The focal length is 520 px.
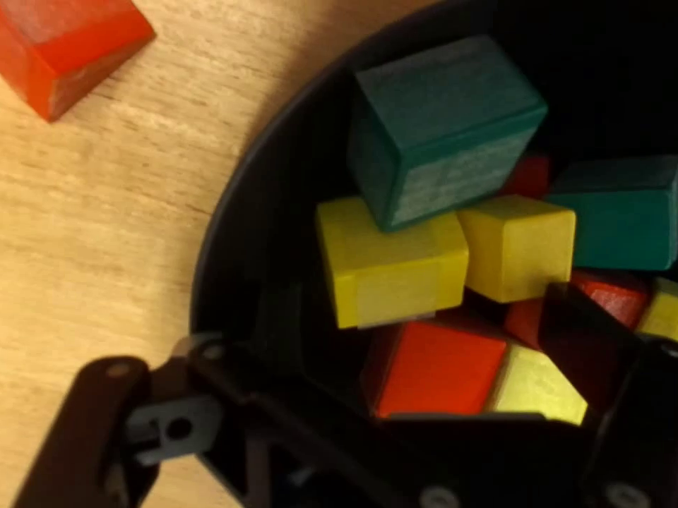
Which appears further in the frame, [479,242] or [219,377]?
[479,242]

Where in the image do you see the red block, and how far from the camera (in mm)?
(446, 371), 176 mm

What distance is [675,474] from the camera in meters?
0.074

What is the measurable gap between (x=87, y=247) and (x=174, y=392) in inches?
3.67

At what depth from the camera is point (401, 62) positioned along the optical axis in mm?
134

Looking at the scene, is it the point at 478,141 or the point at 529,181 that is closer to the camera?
the point at 478,141

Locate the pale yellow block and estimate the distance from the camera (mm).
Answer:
[539, 387], 178 mm

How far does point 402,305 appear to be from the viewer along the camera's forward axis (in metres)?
0.158

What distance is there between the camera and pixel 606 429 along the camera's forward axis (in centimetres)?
8.5

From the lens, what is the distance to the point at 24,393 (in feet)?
0.625

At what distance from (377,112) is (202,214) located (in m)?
0.080

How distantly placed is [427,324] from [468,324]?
1.8 centimetres

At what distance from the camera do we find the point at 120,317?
0.187 m

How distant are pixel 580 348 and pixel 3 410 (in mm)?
202

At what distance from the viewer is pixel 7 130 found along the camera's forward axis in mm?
162

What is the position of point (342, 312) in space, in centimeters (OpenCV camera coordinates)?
(0.1, 1.7, 15.5)

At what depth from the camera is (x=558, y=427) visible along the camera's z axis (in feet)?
0.313

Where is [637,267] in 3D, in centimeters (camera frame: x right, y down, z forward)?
(9.0, 0.4, 16.1)

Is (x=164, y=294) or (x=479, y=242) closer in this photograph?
(x=479, y=242)

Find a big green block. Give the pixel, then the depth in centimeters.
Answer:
(446,135), 12.5 centimeters
